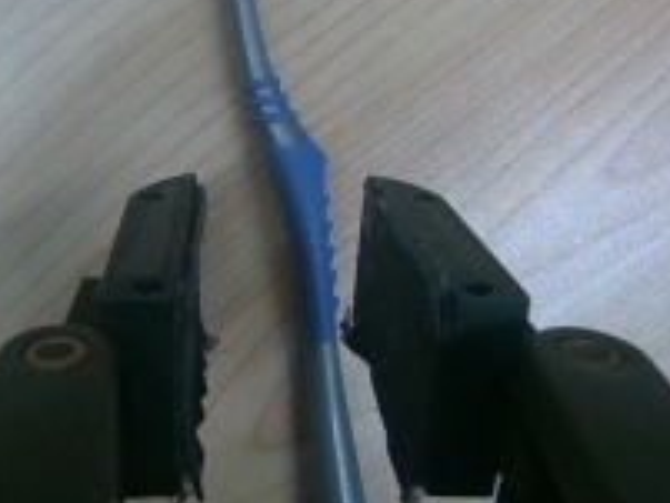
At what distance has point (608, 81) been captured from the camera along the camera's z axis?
15.6cm

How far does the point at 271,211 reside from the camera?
0.145 metres

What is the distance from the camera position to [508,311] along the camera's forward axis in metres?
0.078

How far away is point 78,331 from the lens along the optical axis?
0.073m

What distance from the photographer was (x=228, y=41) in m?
0.143

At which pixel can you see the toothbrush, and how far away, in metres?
(305, 231), 0.140 metres

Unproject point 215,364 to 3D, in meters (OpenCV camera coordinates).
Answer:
(-0.024, 0.022, 0.143)

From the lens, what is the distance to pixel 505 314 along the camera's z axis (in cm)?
7.8

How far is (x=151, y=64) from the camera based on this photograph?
0.459 feet

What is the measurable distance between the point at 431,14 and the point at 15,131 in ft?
0.287

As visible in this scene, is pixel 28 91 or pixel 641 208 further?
pixel 641 208

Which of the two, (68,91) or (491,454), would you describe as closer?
(491,454)

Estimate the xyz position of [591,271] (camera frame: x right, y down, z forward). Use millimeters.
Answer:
(51, 4, 157)

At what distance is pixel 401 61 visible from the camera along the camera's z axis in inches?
5.86

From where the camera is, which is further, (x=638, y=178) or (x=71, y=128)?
(x=638, y=178)

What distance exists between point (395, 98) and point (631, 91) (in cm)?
4.9

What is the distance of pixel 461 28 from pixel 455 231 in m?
0.074
